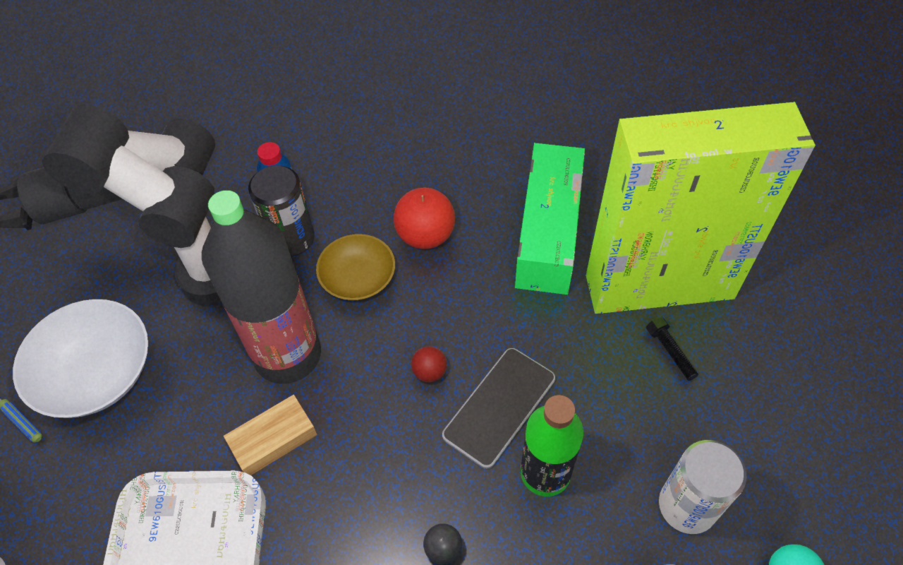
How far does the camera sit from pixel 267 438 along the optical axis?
948 millimetres

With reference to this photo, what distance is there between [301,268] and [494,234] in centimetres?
27.1

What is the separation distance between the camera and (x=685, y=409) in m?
0.98

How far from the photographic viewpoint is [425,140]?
48.39 inches

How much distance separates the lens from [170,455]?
966 mm

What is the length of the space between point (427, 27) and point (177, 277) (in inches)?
24.11

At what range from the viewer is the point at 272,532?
35.99 inches

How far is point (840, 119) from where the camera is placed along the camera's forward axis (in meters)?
1.23

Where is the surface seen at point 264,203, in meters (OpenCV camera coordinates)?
(-0.237, -0.100, 1.018)

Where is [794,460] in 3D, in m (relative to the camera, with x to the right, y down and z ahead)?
(0.402, 0.209, 0.945)

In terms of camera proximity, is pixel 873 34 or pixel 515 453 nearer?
pixel 515 453

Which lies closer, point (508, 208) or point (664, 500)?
point (664, 500)

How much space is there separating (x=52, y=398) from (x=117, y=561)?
0.747 feet

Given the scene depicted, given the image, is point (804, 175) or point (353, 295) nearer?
point (353, 295)

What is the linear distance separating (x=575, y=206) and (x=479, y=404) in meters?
0.29

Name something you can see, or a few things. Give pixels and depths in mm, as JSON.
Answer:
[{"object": "can", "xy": [702, 486], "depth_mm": 807}, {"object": "bolt", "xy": [671, 347], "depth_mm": 1009}]

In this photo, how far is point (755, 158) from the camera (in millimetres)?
821

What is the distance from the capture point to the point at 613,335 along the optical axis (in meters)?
1.04
